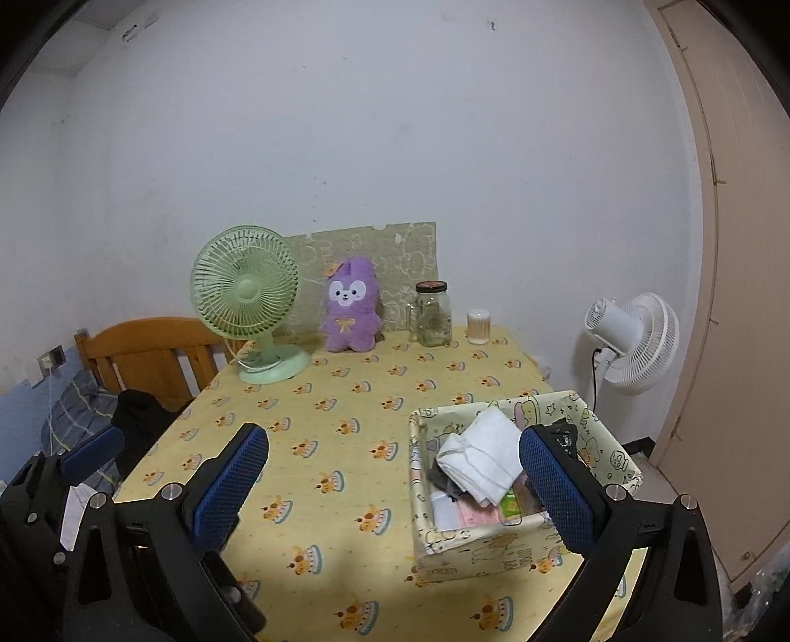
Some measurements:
To place the purple plush toy at the small white cup, the robot would have to move it horizontally to the right in the image.
To reach the purple plush toy, the white cloth at <481, 454> would have to move horizontally in the image, toward the left.
To place the white cloth at <481, 454> at the green fan at <246, 306>, the robot would have to move it horizontally to the left in the image.
